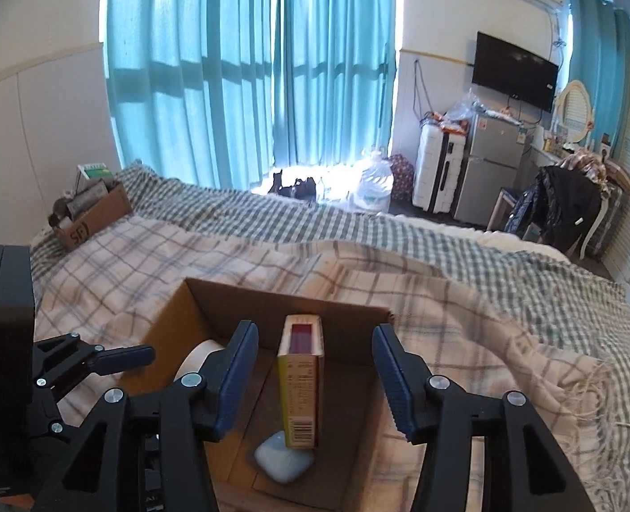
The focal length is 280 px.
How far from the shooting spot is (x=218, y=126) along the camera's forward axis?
138.7cm

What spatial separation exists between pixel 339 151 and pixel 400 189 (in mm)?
667

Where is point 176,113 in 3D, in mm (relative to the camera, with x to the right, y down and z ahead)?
(-625, -643, 1005)

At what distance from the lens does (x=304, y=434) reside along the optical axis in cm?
19.9

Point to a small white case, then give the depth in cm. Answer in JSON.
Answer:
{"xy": [283, 462], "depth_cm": 19.9}

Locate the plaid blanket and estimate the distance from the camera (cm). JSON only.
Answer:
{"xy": [473, 328], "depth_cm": 29.5}

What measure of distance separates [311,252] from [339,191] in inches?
65.97

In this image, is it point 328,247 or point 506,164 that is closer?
point 328,247

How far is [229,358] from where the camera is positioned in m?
0.09

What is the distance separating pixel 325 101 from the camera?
2.00 meters

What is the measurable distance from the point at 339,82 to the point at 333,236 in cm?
195.9

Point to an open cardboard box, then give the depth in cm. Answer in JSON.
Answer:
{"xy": [169, 319], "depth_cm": 24.8}

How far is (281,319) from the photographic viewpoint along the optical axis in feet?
0.89

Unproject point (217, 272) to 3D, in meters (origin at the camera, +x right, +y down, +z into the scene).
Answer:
(-0.148, 0.024, 0.398)

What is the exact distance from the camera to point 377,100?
1912mm

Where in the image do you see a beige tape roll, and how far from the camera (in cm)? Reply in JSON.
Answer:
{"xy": [196, 357], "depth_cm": 23.3}

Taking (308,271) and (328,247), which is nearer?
(308,271)

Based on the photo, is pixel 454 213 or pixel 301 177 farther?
pixel 301 177

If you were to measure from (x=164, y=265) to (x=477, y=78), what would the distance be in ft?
7.11

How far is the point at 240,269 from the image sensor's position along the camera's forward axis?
1.334 ft

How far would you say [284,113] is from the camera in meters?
2.07
